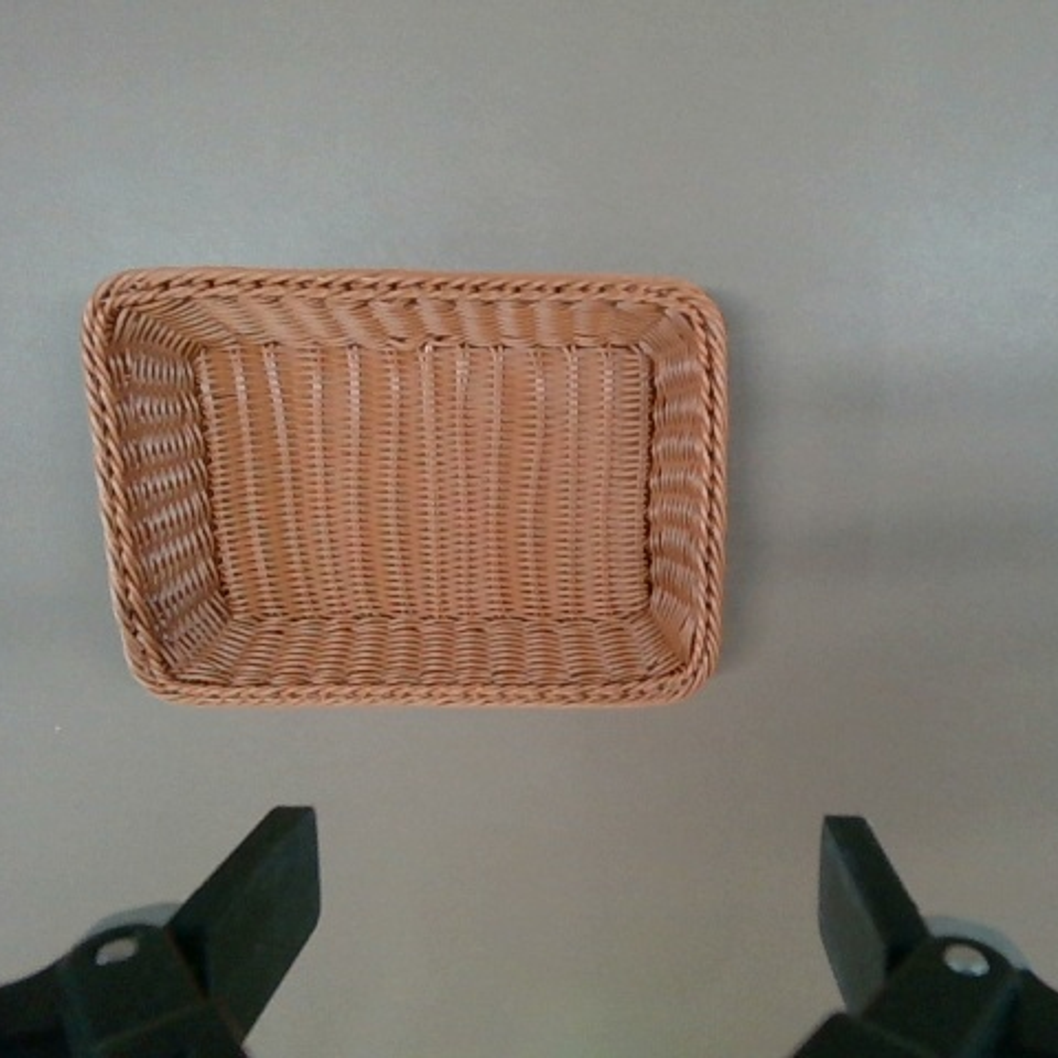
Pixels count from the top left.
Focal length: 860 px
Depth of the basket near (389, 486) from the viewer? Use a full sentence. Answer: The basket near (389, 486) sits 21.0 inches from the camera.
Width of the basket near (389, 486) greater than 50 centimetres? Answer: nope
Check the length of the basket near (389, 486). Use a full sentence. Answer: In real life, the basket near (389, 486) is about 13.6 inches long.
